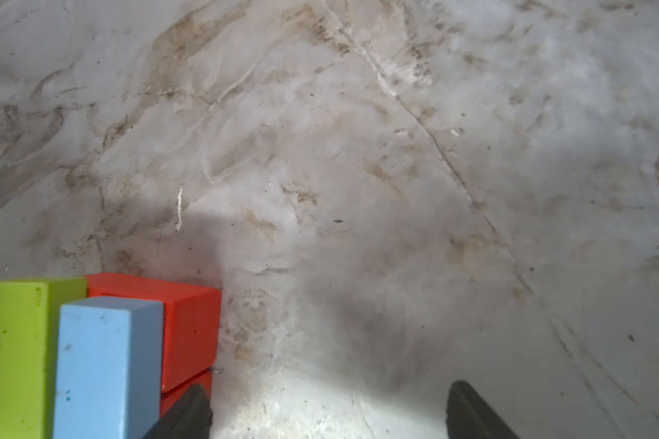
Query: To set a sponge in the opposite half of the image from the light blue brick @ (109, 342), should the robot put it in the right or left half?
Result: Right.
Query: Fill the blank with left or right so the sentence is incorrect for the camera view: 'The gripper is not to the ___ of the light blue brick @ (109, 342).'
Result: Right.
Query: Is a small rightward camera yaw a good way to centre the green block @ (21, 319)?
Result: No.
